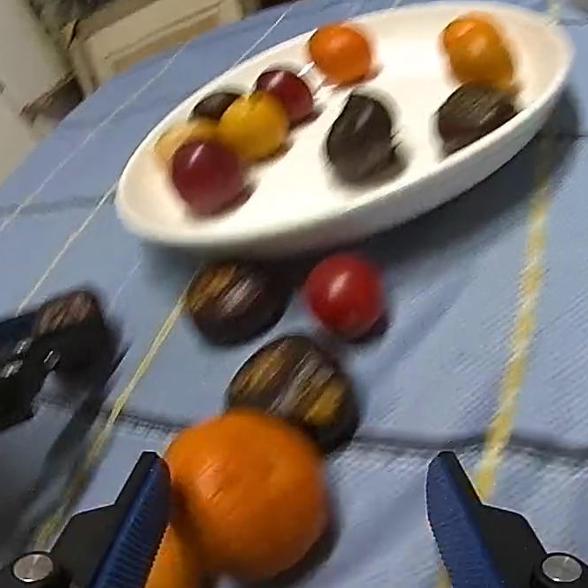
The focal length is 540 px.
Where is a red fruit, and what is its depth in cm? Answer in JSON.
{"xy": [343, 292], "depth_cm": 18.0}
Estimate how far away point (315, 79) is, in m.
0.35
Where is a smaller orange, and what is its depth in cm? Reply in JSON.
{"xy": [177, 577], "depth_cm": 13.2}
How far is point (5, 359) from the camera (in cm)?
17.8
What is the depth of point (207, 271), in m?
0.22
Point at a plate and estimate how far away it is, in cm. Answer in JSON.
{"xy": [304, 192], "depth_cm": 25.7}
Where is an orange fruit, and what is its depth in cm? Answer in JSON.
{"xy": [250, 482], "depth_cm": 12.6}
